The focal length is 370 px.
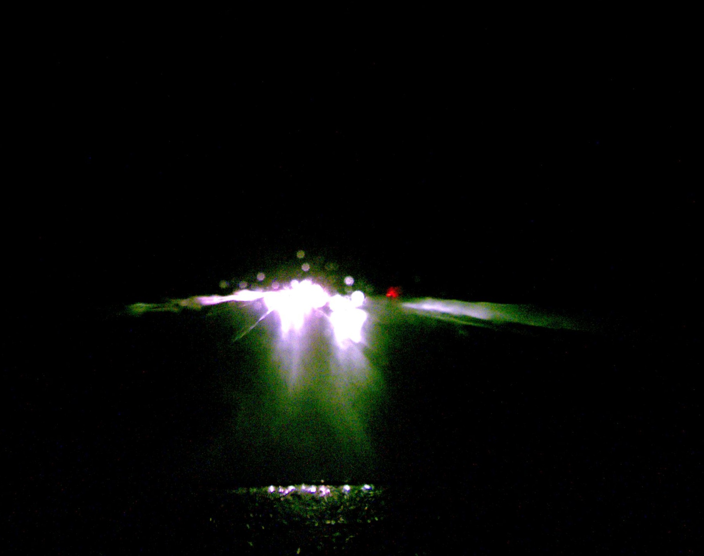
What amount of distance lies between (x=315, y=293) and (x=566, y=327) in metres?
65.8

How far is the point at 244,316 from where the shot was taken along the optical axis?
77.1 ft

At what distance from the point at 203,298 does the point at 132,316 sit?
1618 cm

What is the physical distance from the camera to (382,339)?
12026 millimetres

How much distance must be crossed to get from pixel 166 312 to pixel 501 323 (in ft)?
70.8

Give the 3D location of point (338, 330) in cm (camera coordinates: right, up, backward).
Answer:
(-51, -206, -1471)

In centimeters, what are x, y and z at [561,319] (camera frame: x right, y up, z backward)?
(547, -111, -1107)

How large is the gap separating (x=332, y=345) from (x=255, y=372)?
3767 mm

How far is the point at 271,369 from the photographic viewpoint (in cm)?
767

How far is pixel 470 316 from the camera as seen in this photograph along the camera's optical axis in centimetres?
1604

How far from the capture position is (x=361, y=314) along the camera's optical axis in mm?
22876

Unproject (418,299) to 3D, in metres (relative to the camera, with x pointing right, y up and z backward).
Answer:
(3.78, -1.28, -22.65)

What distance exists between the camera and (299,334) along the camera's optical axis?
1358cm

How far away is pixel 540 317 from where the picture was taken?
11928 millimetres

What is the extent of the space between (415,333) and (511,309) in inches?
123

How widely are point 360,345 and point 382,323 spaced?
6754 millimetres

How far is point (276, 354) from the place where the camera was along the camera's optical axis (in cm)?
947

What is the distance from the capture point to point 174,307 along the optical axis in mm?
26490
